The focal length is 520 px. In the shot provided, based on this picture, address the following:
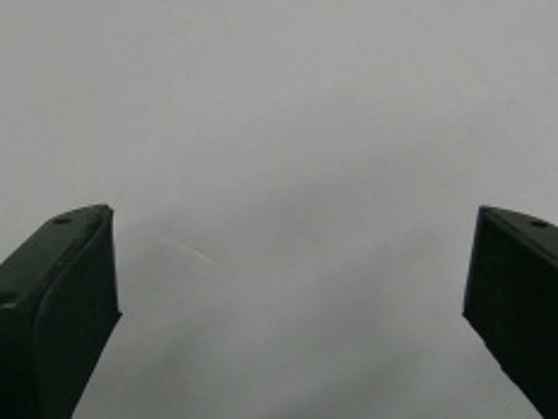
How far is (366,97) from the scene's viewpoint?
0.511 feet

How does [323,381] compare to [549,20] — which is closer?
[323,381]

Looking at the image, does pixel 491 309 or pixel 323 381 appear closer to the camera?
pixel 491 309

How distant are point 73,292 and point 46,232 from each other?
1.4 centimetres

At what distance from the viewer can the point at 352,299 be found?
0.130 m

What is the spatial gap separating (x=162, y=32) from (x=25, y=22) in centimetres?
4.4

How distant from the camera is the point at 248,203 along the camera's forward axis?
139 mm

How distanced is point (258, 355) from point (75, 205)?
0.204 ft

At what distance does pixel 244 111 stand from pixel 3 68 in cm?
7.5

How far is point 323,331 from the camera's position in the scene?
127 mm

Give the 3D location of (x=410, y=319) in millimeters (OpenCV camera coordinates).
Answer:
(32, 27, 129)

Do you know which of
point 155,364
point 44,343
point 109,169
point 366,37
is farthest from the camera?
point 366,37

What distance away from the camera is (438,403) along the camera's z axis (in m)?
0.121

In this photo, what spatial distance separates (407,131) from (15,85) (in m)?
0.116

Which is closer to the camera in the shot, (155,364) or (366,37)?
(155,364)

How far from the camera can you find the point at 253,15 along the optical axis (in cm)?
16.7

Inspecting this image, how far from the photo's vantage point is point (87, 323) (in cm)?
8.3

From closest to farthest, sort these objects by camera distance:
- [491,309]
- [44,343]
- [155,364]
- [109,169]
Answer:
[44,343]
[491,309]
[155,364]
[109,169]

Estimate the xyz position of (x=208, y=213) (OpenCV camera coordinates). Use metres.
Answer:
(-0.019, 0.001, 0.138)

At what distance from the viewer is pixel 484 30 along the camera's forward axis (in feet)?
0.554

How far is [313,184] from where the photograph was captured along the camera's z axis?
0.143 metres

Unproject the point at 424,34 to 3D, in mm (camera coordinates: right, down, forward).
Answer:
(45, -54, 167)

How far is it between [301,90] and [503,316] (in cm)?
9.0
